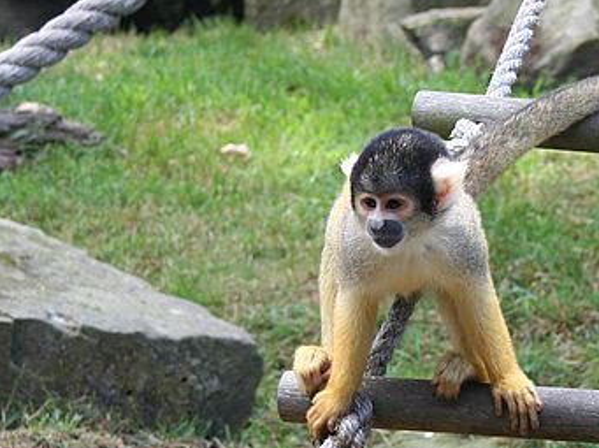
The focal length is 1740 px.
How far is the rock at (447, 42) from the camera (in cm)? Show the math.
Endpoints: (399, 23), (474, 23)
Actual size ≈ 33.6 cm
Size in pixels = 474 - 399 = 75 px
Depth = focal length · actual size / size in pixels = 1740 · 33.6 / 75 = 779.5 cm
